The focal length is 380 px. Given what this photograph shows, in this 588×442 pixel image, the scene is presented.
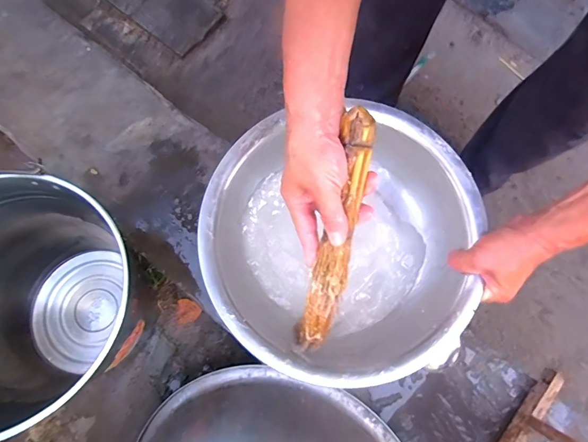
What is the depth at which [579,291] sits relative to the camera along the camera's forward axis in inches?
36.93

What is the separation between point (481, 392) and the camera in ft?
2.002

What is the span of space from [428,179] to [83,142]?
599mm

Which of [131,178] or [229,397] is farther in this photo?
[131,178]

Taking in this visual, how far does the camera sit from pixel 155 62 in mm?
1089

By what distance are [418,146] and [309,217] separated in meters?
0.228

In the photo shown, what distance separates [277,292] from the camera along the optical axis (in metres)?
0.499

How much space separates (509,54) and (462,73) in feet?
0.495

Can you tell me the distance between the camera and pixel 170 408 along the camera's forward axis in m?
0.639

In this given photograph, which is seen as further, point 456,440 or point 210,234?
point 456,440

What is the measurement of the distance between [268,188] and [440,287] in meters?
0.250

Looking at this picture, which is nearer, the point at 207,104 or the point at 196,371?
the point at 196,371

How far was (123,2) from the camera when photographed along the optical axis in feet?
3.696

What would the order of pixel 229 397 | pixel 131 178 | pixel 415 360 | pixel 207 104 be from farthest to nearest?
pixel 207 104 → pixel 131 178 → pixel 229 397 → pixel 415 360

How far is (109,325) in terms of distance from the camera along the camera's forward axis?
0.733 metres

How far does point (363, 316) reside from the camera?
0.492 metres

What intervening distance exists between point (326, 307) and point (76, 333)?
0.583 meters

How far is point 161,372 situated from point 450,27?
1.135 meters

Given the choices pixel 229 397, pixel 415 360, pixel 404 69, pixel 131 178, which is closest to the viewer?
pixel 415 360

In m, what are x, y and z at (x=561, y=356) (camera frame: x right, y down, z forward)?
(0.620, 0.313, 0.883)

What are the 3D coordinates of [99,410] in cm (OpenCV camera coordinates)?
(-37.3, 36.4, 73.1)

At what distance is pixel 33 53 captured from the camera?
0.751m

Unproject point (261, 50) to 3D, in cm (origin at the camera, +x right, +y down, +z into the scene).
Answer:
(-9.2, -48.7, 108.8)
